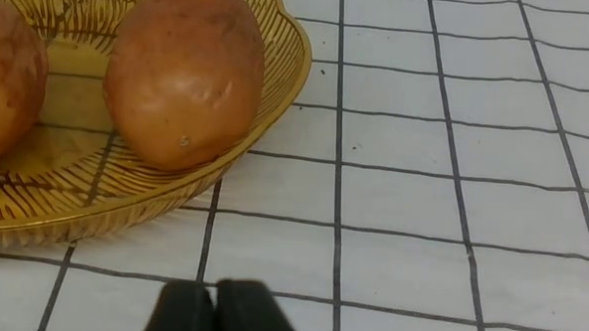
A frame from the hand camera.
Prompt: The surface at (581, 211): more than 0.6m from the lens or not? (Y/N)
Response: N

